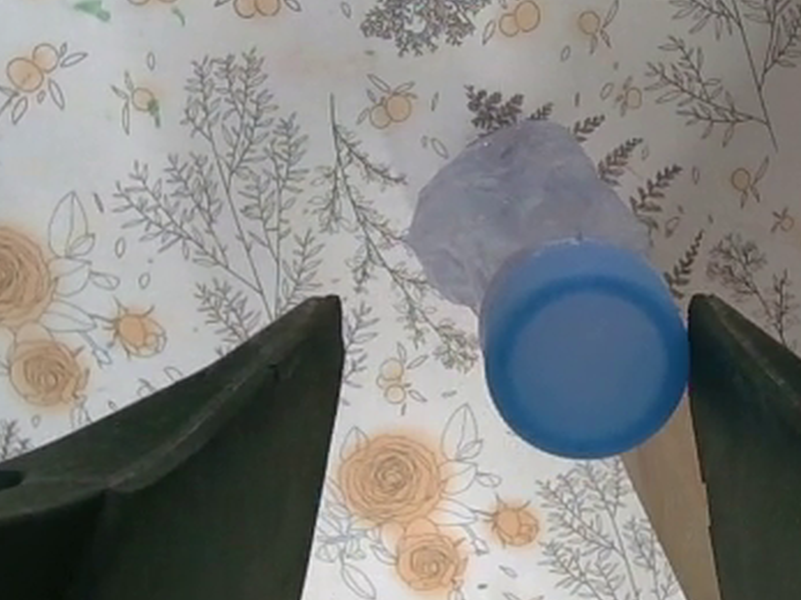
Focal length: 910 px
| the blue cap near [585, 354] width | 31 mm |
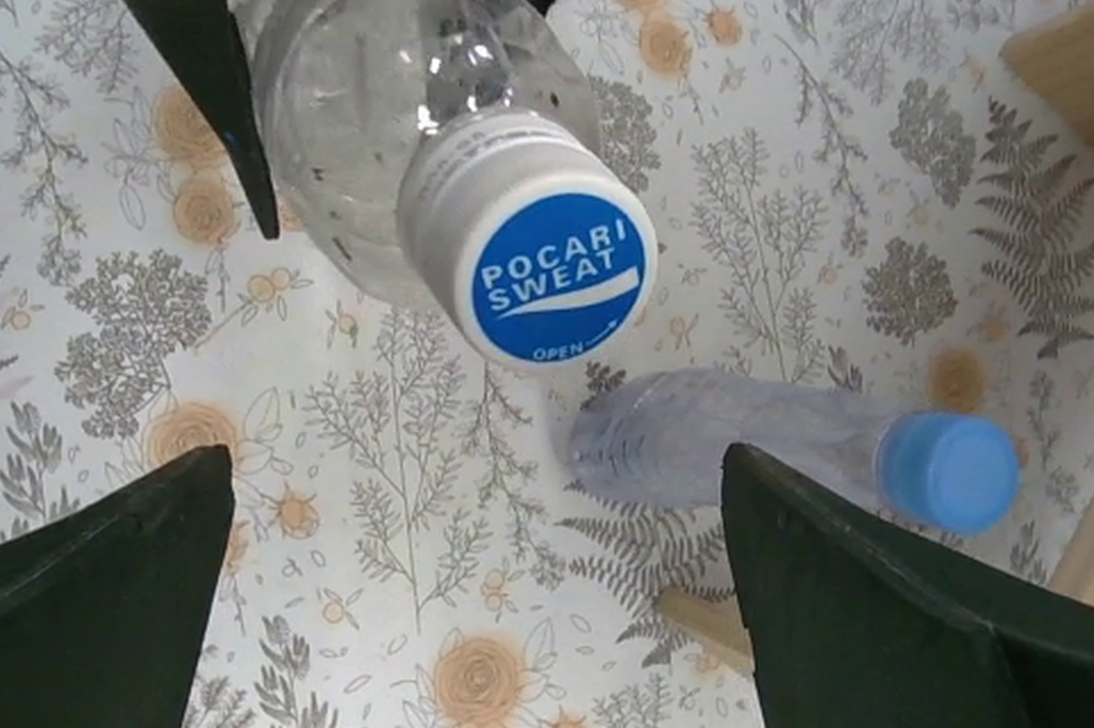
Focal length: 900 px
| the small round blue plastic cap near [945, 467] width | 36 mm |
